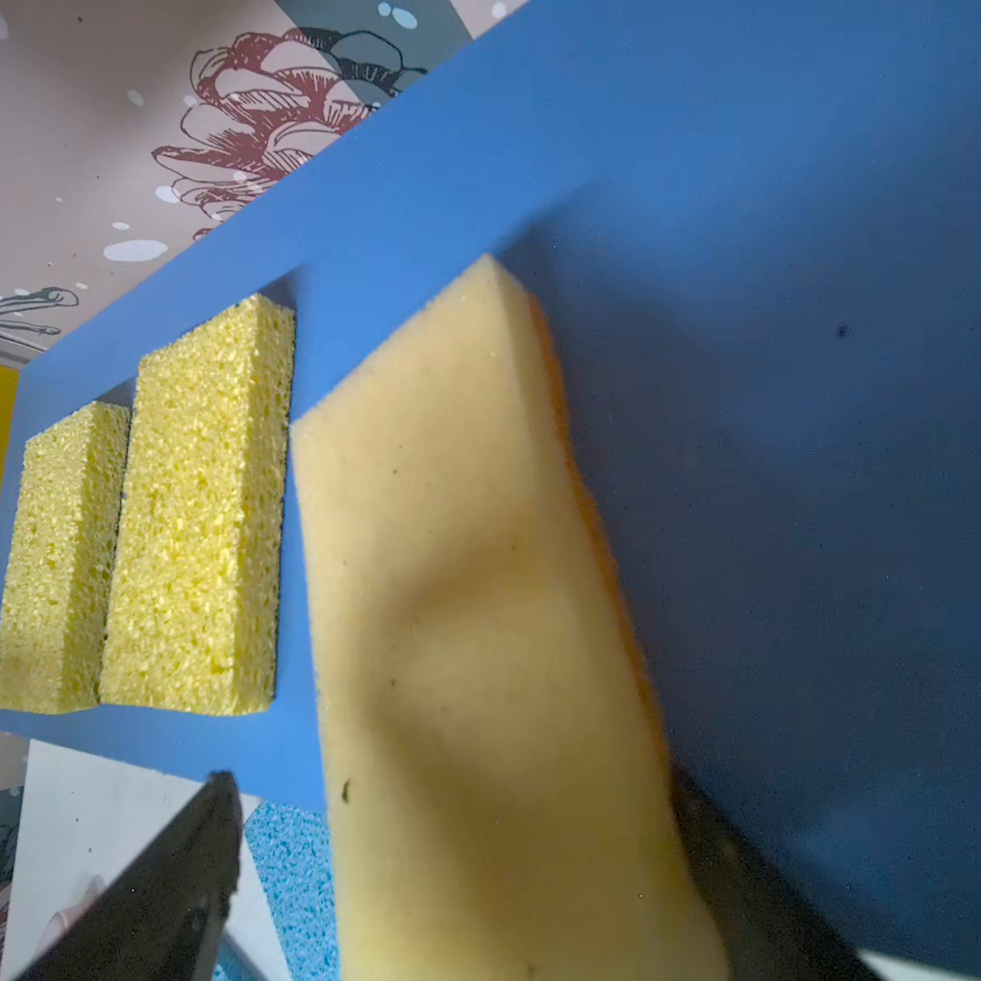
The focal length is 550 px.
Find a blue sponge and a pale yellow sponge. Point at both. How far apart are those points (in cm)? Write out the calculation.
Blue sponge: at (285, 832), depth ≈ 32.7 cm
Pale yellow sponge: at (193, 598), depth ≈ 17.0 cm
Gap in the image plane ≈ 16.2 cm
Depth gap = 32.7 − 17.0 = 15.7 cm
Straight-line distance = √(gap in the image plane² + depth gap²) = √(16.2² + 15.7²) = 22.6 cm
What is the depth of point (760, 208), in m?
0.103
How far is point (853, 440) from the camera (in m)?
0.089
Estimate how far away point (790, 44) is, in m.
0.106
